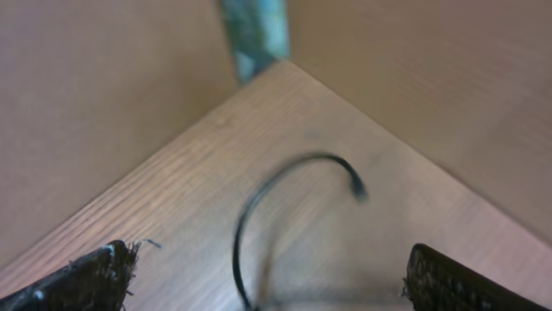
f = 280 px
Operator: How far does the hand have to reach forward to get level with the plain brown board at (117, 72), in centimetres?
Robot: 16.0 centimetres.
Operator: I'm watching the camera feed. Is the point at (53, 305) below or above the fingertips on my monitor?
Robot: Below.
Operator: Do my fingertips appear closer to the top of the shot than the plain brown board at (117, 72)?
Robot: No.
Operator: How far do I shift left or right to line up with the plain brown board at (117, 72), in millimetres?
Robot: 128 millimetres left.
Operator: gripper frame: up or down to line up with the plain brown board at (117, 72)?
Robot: Up.
